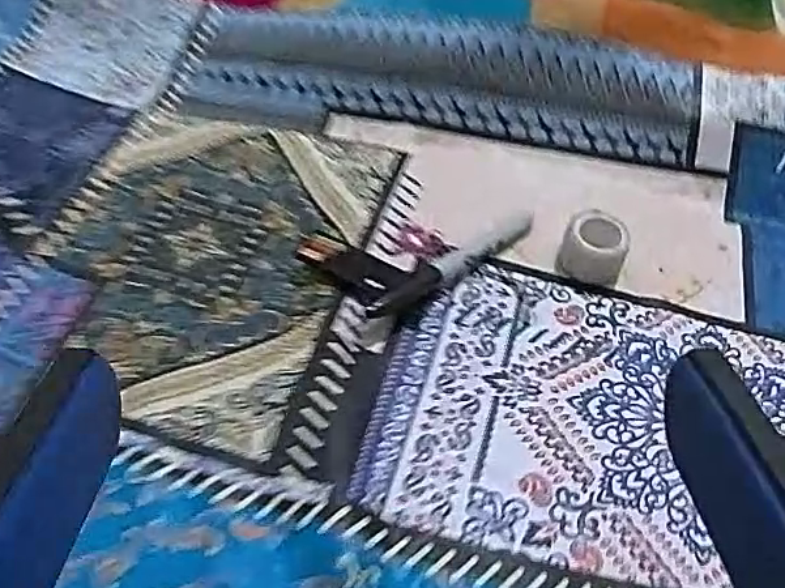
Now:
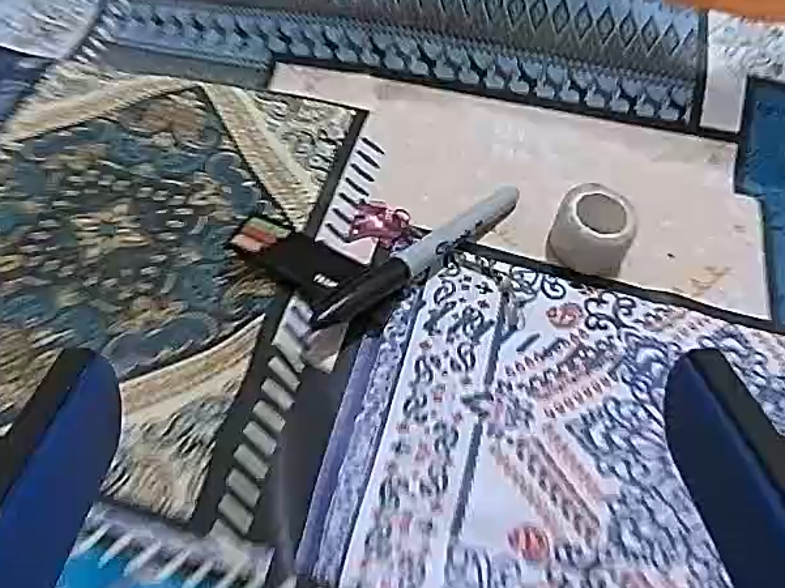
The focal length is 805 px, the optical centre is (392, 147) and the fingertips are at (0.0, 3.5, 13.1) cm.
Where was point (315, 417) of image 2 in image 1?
[367, 387]
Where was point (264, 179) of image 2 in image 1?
[323, 206]
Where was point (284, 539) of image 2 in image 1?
[340, 477]
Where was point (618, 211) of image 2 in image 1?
[614, 231]
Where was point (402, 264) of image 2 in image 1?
[436, 272]
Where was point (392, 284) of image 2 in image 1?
[427, 287]
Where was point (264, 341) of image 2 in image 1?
[325, 329]
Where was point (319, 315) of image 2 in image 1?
[368, 309]
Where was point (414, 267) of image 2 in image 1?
[446, 275]
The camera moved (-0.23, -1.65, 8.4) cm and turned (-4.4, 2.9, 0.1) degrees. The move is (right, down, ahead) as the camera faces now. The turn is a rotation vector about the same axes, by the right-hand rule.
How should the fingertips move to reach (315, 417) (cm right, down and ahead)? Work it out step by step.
Match in image 1: (367, 387)
Lens distortion: small
With the camera's turn undone = (367, 387) rotated by (4.4, -2.9, -0.1) degrees = (327, 322)
Shift in y = 322 - 417 = -95 px
Pixels from centre = 322 - 147 = 175 px
Depth = (focal length * move down - pixels from centre * move ahead) / shift = (805 * (-1.65) - 175 * 8.4) / (-95) = (-1328.25 - 1470) / (-95) = -2798.25 / (-95) = 29.5 cm
Right of the camera ~ -3.0 cm
Down from the camera ~ 10.4 cm
Offset = (right, down, depth) - fingertips = (-3.0, 10.4, 29.5) - (0.0, 3.5, 13.1) = (-3.0, 6.9, 16.4) cm
Is that point where the fingertips would close? no
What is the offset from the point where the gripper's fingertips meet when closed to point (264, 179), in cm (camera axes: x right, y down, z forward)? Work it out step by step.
Match in image 1: (323, 206)
Lens distortion: small
With the camera's turn undone = (323, 206) rotated by (4.4, -2.9, -0.1) degrees = (282, 144)
Shift in y = 144 - 179 = -35 px
Pixels from centre = 144 - 147 = -3 px
Depth = (focal length * move down - pixels from centre * move ahead) / shift = (805 * (-1.65) - (-3) * 8.4) / (-35) = (-1328.25 - (-25.2)) / (-35) = -1303.05 / (-35) = 37.2 cm
Right of the camera = (x - centre x) * depth / focal length = (264 - 392) * 37.2 / 805 = -5.9 cm
Down from the camera = (y - centre y) * depth / focal length = (179 - 147) * 37.2 / 805 = 1.5 cm
Offset = (right, down, depth) - fingertips = (-5.9, 1.5, 37.2) - (0.0, 3.5, 13.1) = (-5.9, -2.0, 24.1) cm
Is that point where the fingertips would close? no
